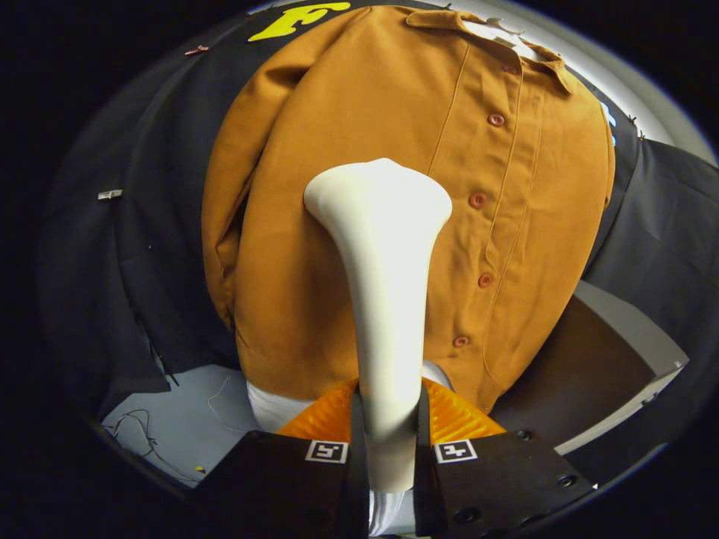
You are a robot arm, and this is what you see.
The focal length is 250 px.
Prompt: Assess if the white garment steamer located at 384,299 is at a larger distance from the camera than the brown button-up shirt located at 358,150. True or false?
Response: False.

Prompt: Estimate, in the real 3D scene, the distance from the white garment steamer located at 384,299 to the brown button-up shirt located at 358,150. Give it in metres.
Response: Around 0.136 m.

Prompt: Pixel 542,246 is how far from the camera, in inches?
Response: I'd estimate 7.6 in.

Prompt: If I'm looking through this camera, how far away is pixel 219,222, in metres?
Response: It's roughly 0.201 m from the lens.

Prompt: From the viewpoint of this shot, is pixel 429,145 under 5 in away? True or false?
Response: False.

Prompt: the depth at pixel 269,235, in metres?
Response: The depth is 0.184 m.

